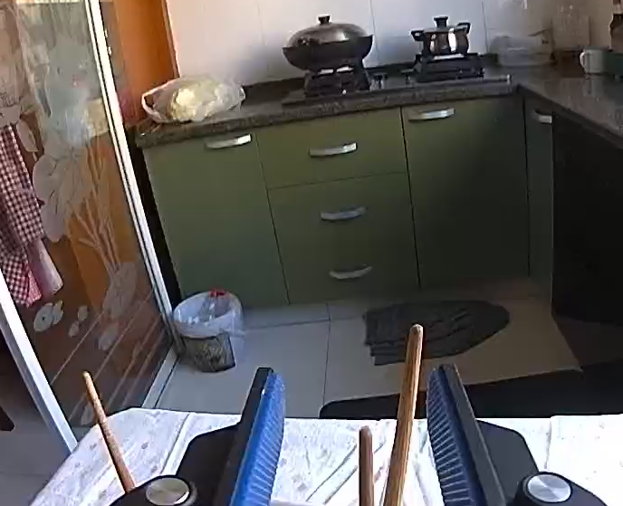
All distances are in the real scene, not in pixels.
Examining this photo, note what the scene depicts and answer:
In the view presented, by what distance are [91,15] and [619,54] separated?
168.5cm

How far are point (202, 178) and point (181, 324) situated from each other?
493mm

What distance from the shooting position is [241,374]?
6.032 feet

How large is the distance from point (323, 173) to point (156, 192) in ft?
1.907

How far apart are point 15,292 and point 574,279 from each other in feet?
4.629

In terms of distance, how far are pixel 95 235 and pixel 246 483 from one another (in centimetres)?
158.2

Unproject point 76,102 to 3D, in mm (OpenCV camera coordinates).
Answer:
(-683, -430, 1475)

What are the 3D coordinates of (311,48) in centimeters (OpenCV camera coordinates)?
(-0.8, -69.6, 181.6)

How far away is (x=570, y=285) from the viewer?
144.9cm

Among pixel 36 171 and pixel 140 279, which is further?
pixel 140 279

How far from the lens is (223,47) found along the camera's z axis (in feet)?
7.173

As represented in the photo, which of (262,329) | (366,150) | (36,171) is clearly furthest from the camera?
(262,329)

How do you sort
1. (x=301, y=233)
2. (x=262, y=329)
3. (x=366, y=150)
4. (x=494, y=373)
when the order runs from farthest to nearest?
(x=262, y=329) > (x=301, y=233) > (x=366, y=150) > (x=494, y=373)

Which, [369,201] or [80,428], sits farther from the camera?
[369,201]

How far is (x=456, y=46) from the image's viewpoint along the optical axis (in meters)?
1.850

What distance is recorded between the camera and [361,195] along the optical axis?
1840 mm

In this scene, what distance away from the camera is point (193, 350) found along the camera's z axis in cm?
186.7

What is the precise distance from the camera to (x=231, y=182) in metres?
1.844

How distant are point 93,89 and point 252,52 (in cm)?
80.9

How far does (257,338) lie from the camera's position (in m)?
2.031

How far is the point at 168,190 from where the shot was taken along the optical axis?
1.866m

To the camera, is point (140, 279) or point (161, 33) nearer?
point (140, 279)

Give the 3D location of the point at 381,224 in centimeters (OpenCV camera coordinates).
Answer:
(23.6, -9.8, 187.7)
